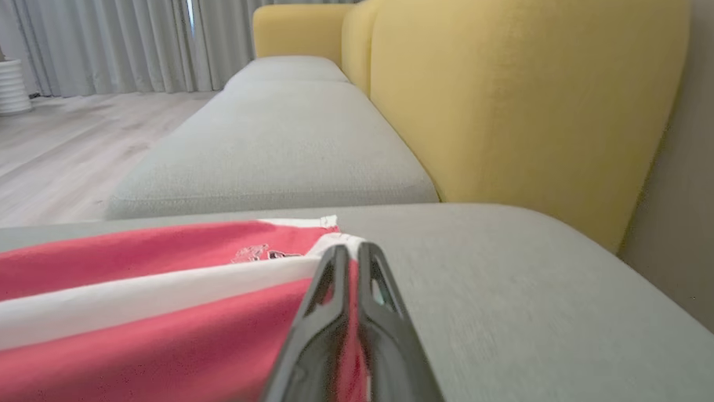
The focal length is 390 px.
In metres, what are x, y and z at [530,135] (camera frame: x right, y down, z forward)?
(0.251, -0.093, 0.568)

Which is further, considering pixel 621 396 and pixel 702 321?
pixel 702 321

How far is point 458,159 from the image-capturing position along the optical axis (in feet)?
2.122

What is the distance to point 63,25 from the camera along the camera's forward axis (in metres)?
3.226

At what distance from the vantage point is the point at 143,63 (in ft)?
11.222

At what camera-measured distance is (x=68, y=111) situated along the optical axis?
2.782 metres

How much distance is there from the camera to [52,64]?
3.322 metres

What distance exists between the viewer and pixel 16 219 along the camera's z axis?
1.260 m

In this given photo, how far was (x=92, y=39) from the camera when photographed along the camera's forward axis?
330.0 cm

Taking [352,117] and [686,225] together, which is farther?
[352,117]

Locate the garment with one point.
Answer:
(81, 351)

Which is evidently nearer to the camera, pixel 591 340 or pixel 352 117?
pixel 591 340

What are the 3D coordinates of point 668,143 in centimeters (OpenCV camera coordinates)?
(48.6, -8.9, 60.7)

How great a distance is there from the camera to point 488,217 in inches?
18.36

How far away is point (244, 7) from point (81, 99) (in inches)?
62.60

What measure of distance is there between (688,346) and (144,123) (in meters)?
2.751

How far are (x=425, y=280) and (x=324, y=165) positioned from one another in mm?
380

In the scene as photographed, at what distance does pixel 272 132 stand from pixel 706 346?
716mm
